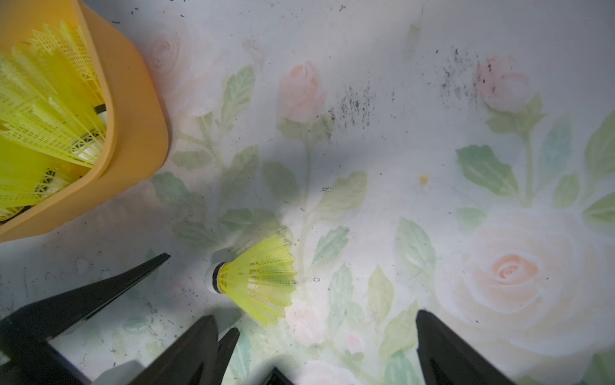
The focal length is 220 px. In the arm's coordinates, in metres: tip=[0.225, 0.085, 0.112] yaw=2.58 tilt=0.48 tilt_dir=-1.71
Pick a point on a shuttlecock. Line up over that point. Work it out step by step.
Shuttlecock: pixel (255, 279)
Where the gripper would land: (335, 255)
Gap right in the image ~ -0.072 m
Gap up in the image ~ -0.021 m
Image right, in the arm's axes = (cos(yaw), sin(yaw)) = (cos(2.58), sin(2.58)) = (-0.846, 0.533)
Image up, in the arm's axes = (-sin(yaw), cos(yaw)) = (-0.533, -0.846)
Move = gap right * image right + gap up * image up = -0.072 * (-0.846, 0.533) + (-0.021) * (-0.533, -0.846) = (0.072, -0.021) m
Goal = tip + move = (0.225, 0.085) + (0.072, -0.021) = (0.297, 0.064) m
Distance to move = sqrt(0.072**2 + (-0.021)**2) = 0.075 m
Lined up to begin with (within 0.02 m)? 0.075 >= 0.02, so no
